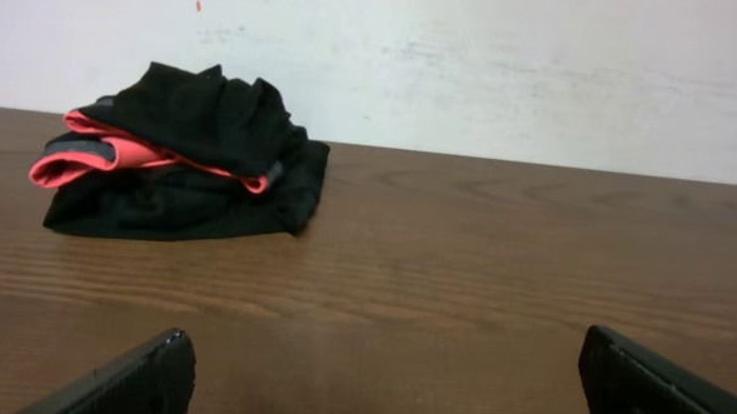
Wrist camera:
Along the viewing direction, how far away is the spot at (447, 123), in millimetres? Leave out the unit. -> 607
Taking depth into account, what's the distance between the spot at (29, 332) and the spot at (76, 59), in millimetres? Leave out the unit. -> 424
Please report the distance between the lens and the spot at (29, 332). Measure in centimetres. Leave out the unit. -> 28.3
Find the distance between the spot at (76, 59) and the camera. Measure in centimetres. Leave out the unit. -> 55.2
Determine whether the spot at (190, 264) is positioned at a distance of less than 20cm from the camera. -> No.
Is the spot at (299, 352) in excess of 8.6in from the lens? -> Yes.
